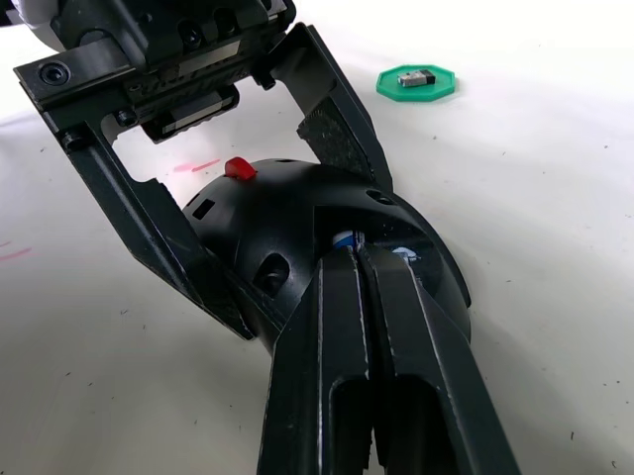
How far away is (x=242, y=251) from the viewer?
4.22 inches

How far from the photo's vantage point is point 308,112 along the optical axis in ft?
0.465

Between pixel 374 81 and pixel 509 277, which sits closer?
pixel 509 277

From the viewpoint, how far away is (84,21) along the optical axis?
0.330ft

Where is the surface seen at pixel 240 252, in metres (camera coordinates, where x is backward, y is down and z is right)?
(-0.107, 0.006, -0.021)

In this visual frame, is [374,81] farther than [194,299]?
Yes

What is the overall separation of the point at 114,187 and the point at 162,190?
11mm

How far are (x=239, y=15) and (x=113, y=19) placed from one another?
34 mm

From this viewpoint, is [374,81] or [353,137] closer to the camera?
[353,137]

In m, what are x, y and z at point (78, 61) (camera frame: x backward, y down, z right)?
(-0.095, -0.042, -0.059)

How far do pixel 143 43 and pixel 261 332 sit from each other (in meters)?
0.079

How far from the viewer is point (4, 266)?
149 millimetres

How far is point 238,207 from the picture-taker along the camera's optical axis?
0.386 feet

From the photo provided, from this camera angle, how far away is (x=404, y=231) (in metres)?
0.111

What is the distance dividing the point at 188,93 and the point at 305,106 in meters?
0.042

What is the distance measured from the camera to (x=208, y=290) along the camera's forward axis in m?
0.099

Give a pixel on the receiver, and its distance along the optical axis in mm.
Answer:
[418, 78], 229 mm

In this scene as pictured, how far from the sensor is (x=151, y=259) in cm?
9.7
